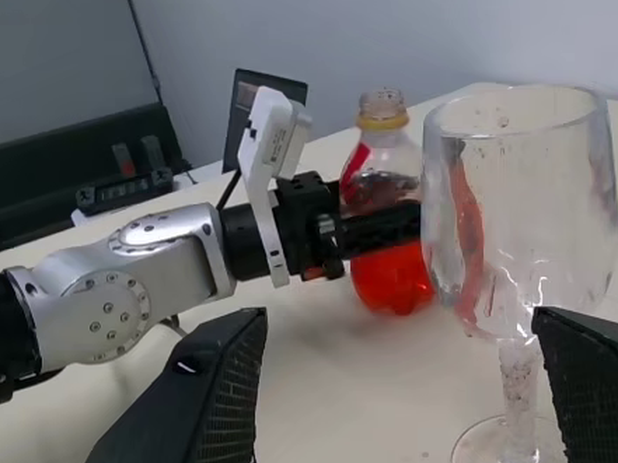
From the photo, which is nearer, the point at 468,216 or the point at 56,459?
the point at 468,216

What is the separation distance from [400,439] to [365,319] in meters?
0.115

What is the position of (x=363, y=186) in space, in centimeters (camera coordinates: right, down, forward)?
(3.4, -2.7, 34.4)

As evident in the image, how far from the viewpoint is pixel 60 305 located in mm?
286

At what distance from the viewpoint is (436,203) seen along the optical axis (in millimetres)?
187

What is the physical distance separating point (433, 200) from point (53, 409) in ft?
1.075

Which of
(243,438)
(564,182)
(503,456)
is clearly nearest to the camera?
(243,438)

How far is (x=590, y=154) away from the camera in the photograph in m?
0.163

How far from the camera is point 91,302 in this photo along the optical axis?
29.3 cm

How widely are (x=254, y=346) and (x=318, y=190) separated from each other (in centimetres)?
24.0

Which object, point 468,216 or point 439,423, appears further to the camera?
point 439,423

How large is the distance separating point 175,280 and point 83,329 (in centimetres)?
5.4

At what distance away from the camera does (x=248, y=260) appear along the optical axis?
329 millimetres

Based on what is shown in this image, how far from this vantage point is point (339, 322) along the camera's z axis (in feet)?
1.328

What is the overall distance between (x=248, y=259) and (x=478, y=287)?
6.67 inches

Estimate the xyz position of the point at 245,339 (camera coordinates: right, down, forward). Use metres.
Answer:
(-0.010, 0.017, 0.087)

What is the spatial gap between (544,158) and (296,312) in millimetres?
291

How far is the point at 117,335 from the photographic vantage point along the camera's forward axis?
30.4 centimetres

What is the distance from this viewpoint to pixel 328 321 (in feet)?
1.343

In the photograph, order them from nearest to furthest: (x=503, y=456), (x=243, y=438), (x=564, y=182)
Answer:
(x=243, y=438) < (x=564, y=182) < (x=503, y=456)

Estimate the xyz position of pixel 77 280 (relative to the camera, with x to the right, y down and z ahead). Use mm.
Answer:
(-118, 25, 288)

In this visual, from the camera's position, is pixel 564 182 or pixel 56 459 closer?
pixel 564 182

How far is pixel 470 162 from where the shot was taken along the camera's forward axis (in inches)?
6.65
